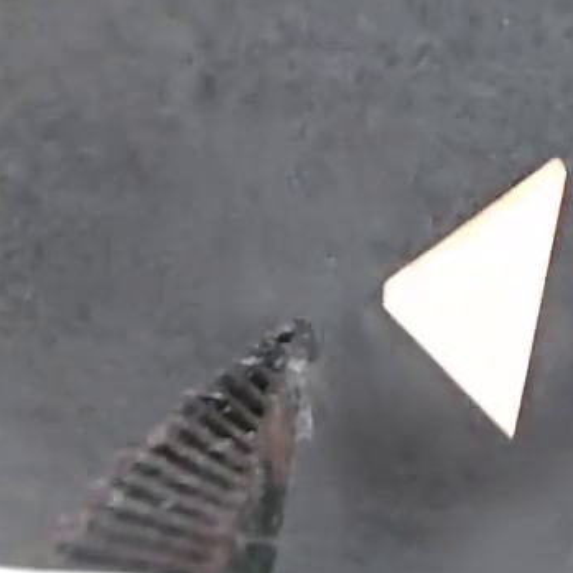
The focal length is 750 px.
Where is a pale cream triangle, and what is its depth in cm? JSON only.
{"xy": [484, 287], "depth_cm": 13.7}
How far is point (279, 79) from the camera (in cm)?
11.8
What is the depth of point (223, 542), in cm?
8.4
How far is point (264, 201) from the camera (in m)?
0.129
